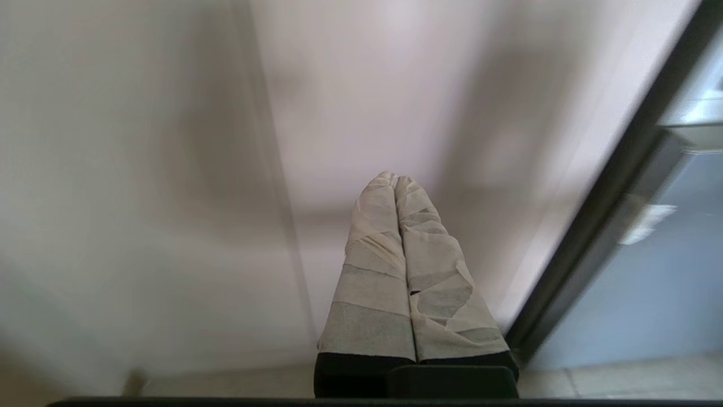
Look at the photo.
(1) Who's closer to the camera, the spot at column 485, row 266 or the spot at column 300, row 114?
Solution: the spot at column 300, row 114
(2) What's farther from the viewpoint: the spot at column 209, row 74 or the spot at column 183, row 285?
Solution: the spot at column 183, row 285
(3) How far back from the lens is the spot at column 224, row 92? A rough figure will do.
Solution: 439 millimeters
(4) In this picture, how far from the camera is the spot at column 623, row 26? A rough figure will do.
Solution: 437 millimeters
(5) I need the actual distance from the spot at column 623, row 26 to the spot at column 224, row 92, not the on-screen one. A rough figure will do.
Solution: 483 millimeters
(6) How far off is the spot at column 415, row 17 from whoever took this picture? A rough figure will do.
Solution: 403 millimeters
